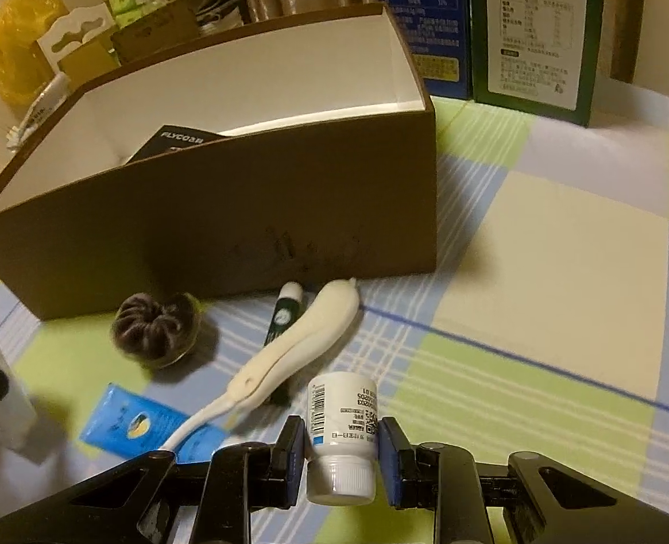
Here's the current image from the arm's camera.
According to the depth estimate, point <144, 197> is 0.226 metres from the camera.
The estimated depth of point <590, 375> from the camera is 0.208 metres.
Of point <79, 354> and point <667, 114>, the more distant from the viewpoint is point <667, 114>.
